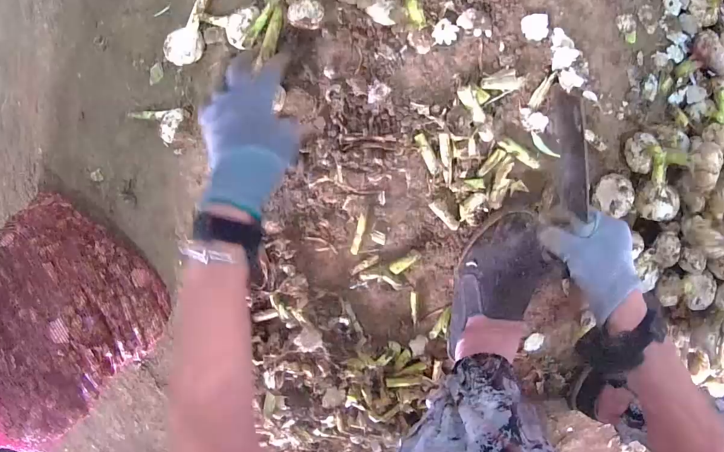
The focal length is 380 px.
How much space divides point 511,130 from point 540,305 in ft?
0.868

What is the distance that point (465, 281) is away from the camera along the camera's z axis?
1.502 ft

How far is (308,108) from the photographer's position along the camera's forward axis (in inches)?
17.72

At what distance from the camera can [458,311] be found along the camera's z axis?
47.9 cm

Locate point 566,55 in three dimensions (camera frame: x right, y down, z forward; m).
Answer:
(0.237, -0.209, 0.364)

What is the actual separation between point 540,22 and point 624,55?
131 mm

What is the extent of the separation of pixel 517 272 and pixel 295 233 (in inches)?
11.79

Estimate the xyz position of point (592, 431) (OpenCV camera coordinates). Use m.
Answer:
(0.466, 0.434, 0.583)

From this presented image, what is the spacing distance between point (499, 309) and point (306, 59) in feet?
1.315

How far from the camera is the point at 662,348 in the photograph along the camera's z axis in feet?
0.741

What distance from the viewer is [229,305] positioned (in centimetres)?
29.3

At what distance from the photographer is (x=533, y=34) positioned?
0.369 m

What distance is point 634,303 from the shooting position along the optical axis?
0.255m

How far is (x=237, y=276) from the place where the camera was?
0.305m

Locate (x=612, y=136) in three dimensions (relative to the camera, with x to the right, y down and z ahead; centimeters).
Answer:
(32.6, -12.4, 40.3)

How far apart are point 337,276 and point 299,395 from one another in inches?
8.44

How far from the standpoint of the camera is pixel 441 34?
38.8 cm

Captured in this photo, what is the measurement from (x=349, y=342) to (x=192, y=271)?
31.0cm
